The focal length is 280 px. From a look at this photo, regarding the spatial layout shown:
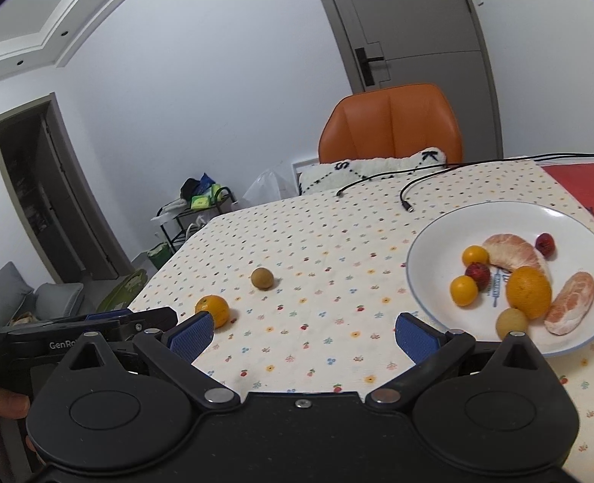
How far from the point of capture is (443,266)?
25.0cm

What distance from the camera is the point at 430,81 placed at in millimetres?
1322

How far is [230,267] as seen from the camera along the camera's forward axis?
0.418 meters

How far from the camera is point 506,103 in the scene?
1.125 meters

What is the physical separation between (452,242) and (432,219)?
0.093m

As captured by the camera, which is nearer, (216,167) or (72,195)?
(216,167)

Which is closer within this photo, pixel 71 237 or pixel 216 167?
pixel 216 167

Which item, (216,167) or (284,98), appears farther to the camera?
(216,167)

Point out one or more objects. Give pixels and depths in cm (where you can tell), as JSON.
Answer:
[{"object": "white plate", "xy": [439, 238], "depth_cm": 26.5}, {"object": "loose orange", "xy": [212, 309]}]

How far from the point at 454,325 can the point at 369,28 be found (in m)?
1.677

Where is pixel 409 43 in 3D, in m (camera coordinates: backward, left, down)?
(-1.229, -0.631, -1.125)

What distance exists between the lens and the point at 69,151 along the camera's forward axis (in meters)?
1.900

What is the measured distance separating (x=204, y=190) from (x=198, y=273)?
1.651 meters

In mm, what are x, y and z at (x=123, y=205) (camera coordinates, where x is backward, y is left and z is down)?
(-2376, 1690, -355)

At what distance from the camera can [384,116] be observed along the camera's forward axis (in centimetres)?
82.6

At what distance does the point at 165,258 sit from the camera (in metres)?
2.102

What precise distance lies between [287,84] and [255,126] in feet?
1.169

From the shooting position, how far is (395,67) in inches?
52.53
